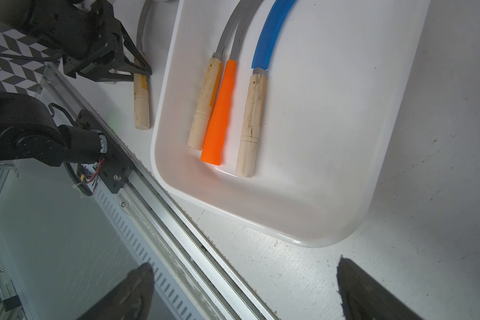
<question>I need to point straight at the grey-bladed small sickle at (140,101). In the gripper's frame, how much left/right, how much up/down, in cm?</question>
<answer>Left: 16.0 cm / up: 4.0 cm</answer>
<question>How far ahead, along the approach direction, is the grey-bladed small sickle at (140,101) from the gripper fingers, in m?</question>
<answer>Roughly 0.267 m</answer>
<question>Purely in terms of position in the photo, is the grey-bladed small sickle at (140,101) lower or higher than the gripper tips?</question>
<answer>Higher</answer>
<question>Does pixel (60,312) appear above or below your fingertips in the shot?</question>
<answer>Below</answer>
